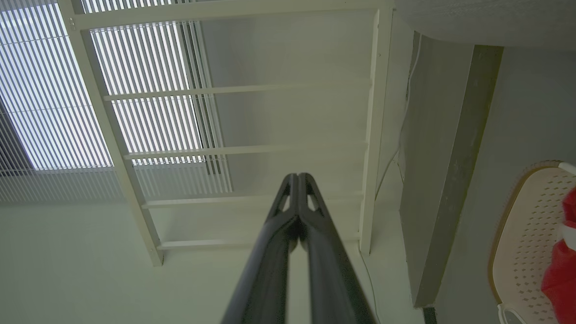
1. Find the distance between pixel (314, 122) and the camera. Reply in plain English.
Approximately 101.6 cm.
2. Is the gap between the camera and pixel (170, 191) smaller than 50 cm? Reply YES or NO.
NO.
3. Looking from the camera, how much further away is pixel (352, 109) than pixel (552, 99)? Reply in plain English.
Approximately 57.6 cm.
